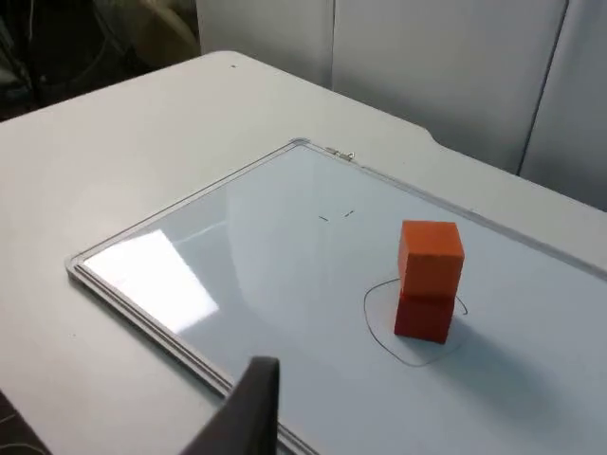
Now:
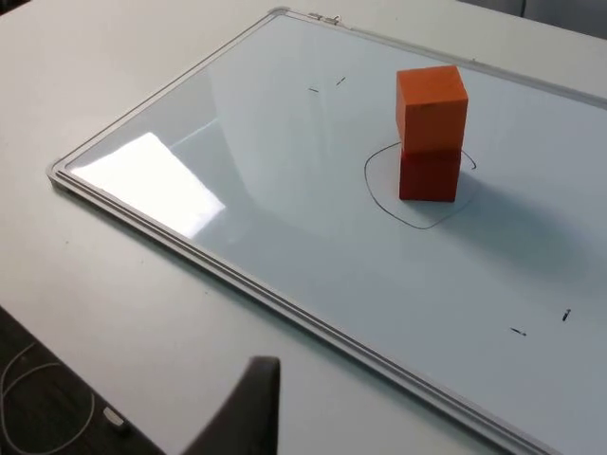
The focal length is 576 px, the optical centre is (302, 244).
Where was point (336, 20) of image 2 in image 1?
[350, 157]
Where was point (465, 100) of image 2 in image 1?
[461, 257]
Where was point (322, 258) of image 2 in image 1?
[315, 383]
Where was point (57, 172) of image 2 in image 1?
[75, 266]
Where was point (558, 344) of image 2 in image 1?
out of view
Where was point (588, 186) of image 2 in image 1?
[570, 346]
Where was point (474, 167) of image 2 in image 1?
[466, 312]
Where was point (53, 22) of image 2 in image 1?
[93, 122]
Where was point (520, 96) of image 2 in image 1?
[512, 251]
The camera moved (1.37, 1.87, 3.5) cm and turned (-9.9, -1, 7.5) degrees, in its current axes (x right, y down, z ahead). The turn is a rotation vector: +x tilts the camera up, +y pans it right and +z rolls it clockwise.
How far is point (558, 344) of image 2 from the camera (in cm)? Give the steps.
In image 1: out of view, so can't triangulate
Depth by eye ≈ 42.0 cm
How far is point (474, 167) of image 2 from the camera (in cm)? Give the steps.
In image 1: (466, 312)
Lens distortion: small
With the camera's turn undone = (466, 312) rotated by (9.9, 1, -7.5) degrees = (478, 190)
Disparity in y = 190 − 167 = 23 px
Pixels from centre = 190 − 244 = -54 px
Depth = (focal length × move down − pixels from centre × move ahead) / disparity = (576 × 1.87 − (-54) × 3.5) / 23 = (1077.12 − (-189)) / 23 = 1266.12 / 23 = 55.0 cm
